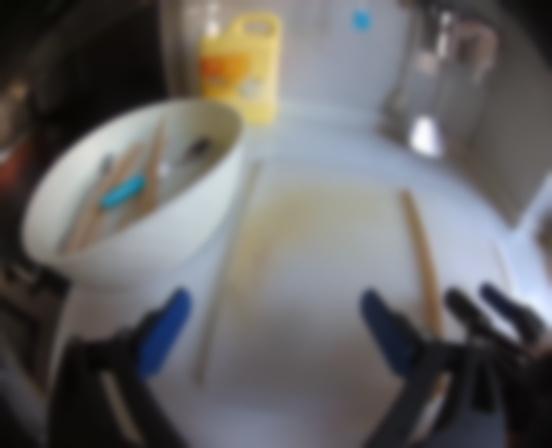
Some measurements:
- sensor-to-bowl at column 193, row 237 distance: 153mm
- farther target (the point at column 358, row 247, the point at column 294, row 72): the point at column 294, row 72
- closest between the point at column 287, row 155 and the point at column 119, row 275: the point at column 119, row 275
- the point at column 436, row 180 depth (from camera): 289mm
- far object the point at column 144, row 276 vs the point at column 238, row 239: the point at column 238, row 239
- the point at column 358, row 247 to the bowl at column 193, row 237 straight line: 141mm
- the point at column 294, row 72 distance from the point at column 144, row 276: 428mm
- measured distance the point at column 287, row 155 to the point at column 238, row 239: 161mm
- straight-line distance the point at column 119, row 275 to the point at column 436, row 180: 448mm
